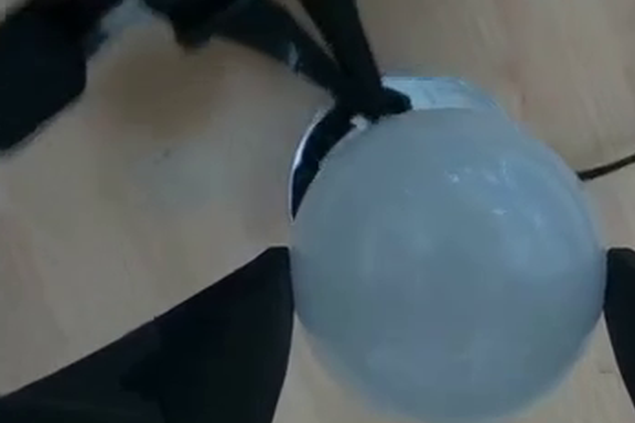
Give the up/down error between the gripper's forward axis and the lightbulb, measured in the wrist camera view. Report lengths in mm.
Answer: up by 7 mm
